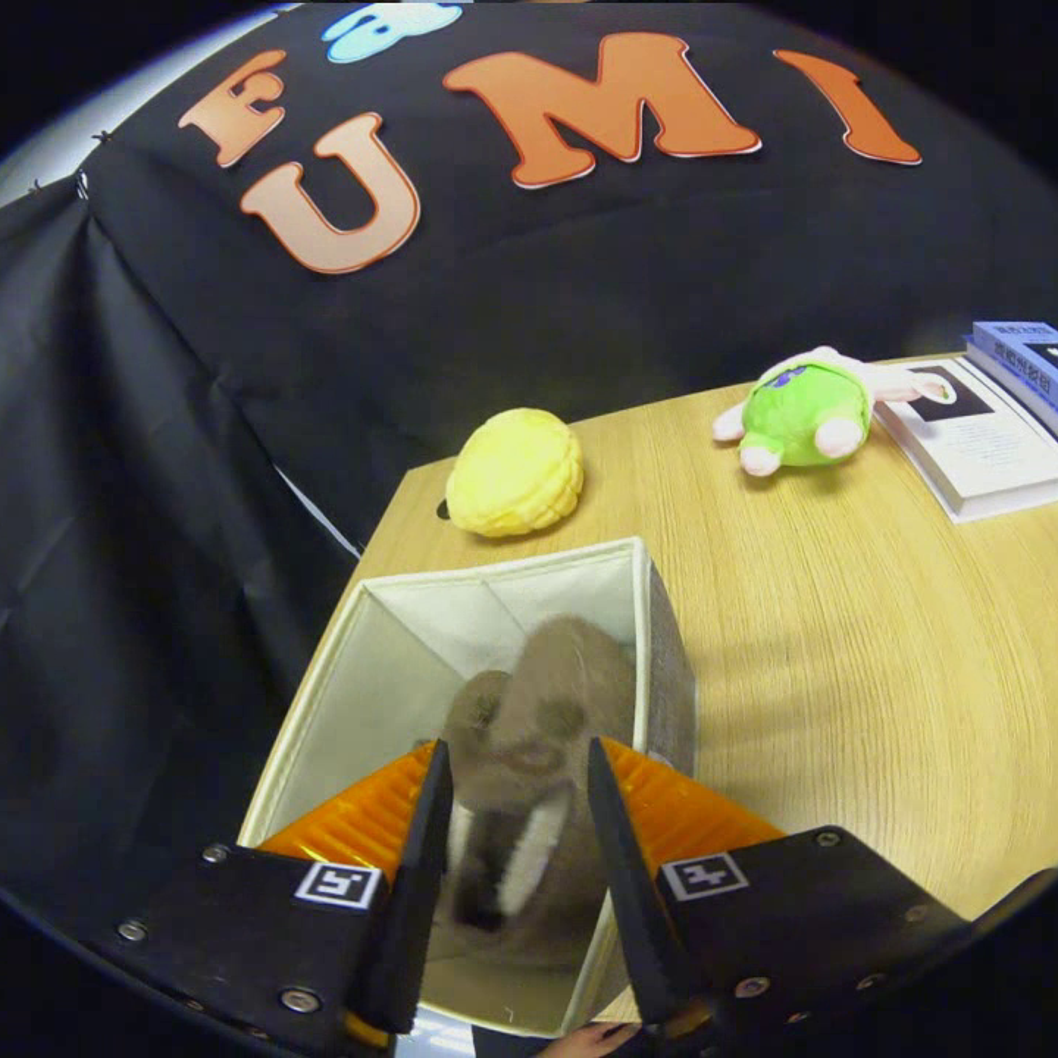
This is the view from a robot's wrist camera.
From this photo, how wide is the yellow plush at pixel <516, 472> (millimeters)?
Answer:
approximately 139 mm
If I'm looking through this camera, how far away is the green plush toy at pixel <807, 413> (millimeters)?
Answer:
approximately 341 mm
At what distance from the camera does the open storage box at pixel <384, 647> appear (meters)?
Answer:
approximately 0.309 m
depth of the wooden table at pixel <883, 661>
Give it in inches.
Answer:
approximately 10.3 in
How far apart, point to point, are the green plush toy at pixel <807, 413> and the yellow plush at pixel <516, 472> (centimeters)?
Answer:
approximately 28.3 cm
